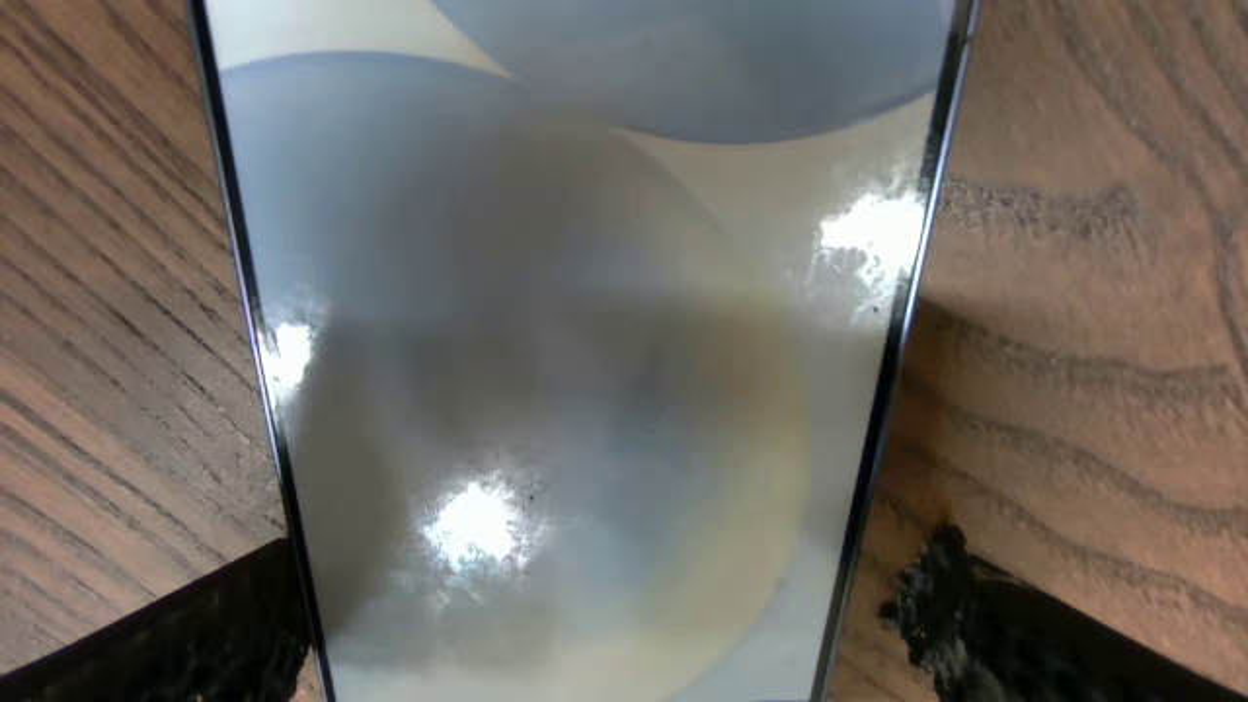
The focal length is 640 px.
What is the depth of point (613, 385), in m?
0.082
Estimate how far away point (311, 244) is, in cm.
7.6
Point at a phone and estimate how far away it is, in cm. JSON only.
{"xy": [582, 197], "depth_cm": 7.3}
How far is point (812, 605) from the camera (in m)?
0.096
